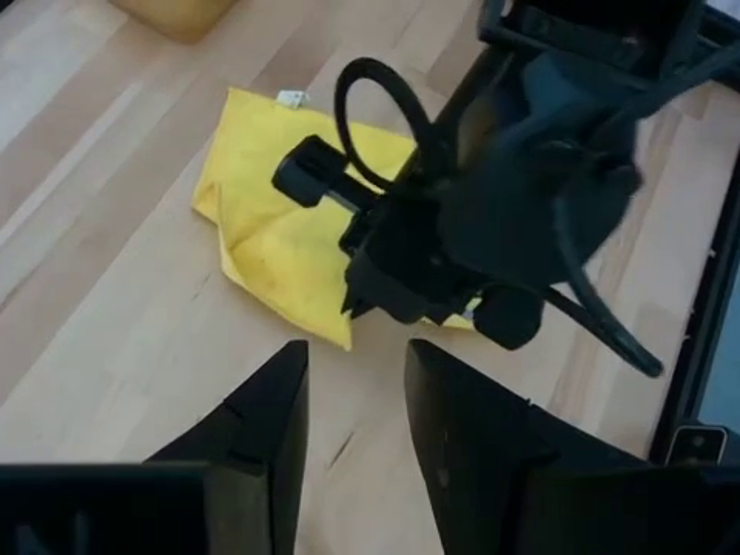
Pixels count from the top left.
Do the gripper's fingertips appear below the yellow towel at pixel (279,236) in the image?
Yes

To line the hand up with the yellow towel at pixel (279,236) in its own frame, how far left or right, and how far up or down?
Left: 3.4 cm; down: 5.4 cm

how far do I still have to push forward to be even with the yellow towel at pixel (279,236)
32.2 cm

